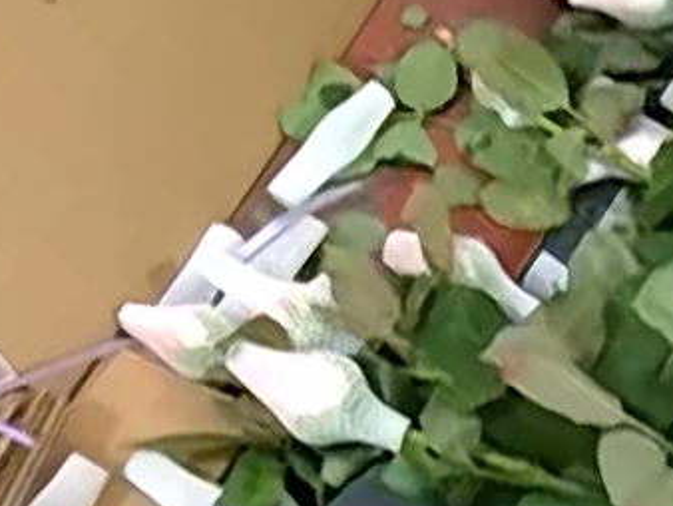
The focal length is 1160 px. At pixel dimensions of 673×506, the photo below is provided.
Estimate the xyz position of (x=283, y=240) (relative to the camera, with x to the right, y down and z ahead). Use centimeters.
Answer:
(-2.8, -0.7, 60.7)

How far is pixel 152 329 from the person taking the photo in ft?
1.790

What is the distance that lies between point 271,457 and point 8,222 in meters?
0.202

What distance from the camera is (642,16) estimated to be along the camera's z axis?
0.668m

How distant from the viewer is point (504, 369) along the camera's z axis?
1.427 feet

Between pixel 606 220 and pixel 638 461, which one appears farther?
pixel 606 220

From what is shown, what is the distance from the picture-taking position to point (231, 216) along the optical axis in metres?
0.640

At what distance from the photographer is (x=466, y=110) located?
2.258ft

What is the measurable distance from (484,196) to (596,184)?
61 millimetres

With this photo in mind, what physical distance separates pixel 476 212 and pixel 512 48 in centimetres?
9.4

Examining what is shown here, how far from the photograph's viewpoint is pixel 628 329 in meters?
0.496

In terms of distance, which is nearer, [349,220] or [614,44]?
[349,220]

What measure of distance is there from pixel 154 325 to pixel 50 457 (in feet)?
0.267

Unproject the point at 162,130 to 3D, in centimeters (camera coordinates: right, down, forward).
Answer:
(-9.4, -6.6, 63.1)

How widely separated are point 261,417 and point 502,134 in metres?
0.251

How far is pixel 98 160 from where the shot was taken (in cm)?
61.9

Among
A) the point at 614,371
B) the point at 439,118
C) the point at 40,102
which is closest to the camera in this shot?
the point at 614,371

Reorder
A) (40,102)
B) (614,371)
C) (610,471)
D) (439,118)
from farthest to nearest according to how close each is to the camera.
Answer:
(439,118) → (40,102) → (614,371) → (610,471)

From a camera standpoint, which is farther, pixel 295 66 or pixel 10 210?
pixel 295 66

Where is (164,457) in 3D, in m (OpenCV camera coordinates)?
(-0.078, 0.092, 0.518)

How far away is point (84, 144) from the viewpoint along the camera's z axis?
0.614 meters

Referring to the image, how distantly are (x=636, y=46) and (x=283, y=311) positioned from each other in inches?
11.68

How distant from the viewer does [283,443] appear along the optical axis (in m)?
0.507
